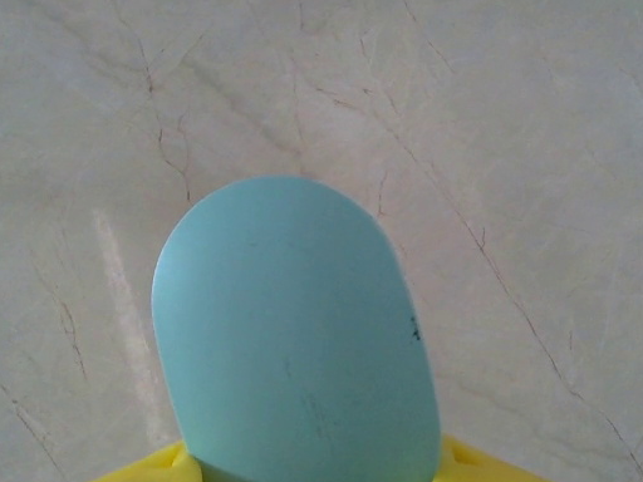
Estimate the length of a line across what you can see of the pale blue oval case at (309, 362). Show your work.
Real span ≈ 3.9 cm
Edge pixels: (172, 402), (420, 331)
Apparent span = sqrt((420 - 172)^2 + (402 - 331)^2) = 258 px
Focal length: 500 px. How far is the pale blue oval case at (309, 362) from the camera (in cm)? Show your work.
Depth = focal length * real span / apparent span = 500 * 3.9 / 258 = 7.6 cm
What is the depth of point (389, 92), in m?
0.193
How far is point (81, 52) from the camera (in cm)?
21.1
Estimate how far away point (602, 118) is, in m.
0.182
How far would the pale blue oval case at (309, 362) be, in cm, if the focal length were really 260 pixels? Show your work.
Depth = focal length * real span / apparent span = 260 * 3.9 / 258 = 3.9 cm
